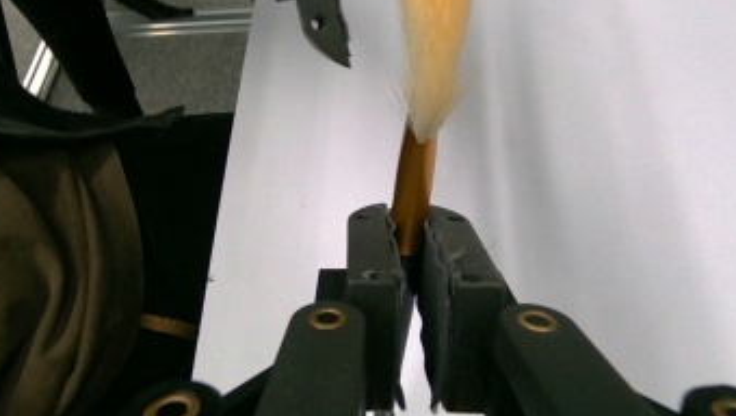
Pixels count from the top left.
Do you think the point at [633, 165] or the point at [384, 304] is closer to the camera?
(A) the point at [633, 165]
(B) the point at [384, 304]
(B)

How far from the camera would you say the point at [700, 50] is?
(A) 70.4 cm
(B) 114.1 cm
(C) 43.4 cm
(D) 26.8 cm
(D)

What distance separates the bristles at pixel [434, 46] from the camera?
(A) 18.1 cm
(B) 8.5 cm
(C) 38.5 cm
(B)

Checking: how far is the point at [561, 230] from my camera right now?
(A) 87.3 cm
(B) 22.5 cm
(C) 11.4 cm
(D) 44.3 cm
(B)

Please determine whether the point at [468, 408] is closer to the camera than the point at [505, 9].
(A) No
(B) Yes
(B)

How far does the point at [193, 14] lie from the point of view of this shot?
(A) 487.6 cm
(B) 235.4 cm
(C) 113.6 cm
(C)

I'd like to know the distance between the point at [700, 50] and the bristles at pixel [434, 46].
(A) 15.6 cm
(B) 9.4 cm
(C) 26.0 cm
(C)

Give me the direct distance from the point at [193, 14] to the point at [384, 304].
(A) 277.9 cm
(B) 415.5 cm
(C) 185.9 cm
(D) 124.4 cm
(D)

